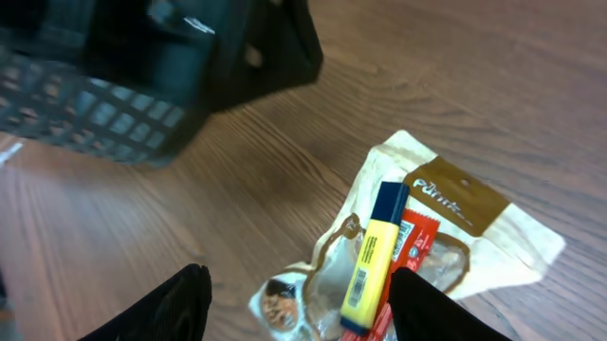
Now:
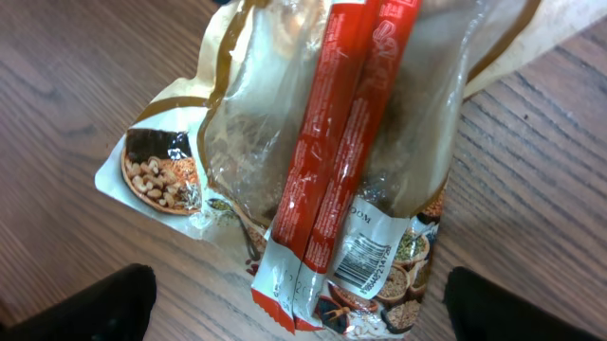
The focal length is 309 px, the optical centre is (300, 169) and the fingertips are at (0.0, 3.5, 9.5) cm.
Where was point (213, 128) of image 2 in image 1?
[311, 287]
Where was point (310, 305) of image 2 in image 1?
out of view
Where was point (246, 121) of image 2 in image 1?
[329, 289]
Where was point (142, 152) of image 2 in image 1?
[272, 293]
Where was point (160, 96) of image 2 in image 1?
[288, 266]
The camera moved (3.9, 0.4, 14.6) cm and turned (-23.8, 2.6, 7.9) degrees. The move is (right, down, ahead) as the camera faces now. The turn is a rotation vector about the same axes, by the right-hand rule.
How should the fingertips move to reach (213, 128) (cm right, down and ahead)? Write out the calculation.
In image 1: (311, 287)
Lens distortion: small
Corrected for the turn = (311, 287) rotated by (23.8, -2.6, -7.9) degrees = (303, 152)
Parallax in x = 303 - 213 = 90 px
Pixels from centre = 303 - 300 = 3 px
Depth = (focal length * move right - pixels from centre * move ahead) / parallax = (309 * 3.9 - 3 * 14.6) / 90 = (1205.1 - 43.8) / 90 = 1161.3 / 90 = 12.9 cm
Right of the camera = (x - centre x) * depth / focal length = (213 - 300) * 12.9 / 309 = -3.6 cm
Down from the camera = (y - centre y) * depth / focal length = (128 - 169) * 12.9 / 309 = -1.7 cm
From the fingertips = (right, down, depth) - fingertips = (-3.6, -1.7, 12.9) - (0.0, 3.5, 9.5) = (-3.6, -5.2, 3.4) cm
Would the fingertips close on that exact spot? no
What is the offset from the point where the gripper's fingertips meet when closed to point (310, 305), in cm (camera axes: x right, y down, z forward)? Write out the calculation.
In image 1: out of view, so can't triangulate
Estimated depth ~ 10.8 cm
Right of the camera = (x - centre x) * depth / focal length = (310 - 300) * 10.8 / 309 = 0.3 cm
Down from the camera = (y - centre y) * depth / focal length = (305 - 169) * 10.8 / 309 = 4.8 cm
From the fingertips = (right, down, depth) - fingertips = (0.3, 4.8, 10.8) - (0.0, 3.5, 9.5) = (0.3, 1.3, 1.3) cm
Would the fingertips close on that exact spot? maybe
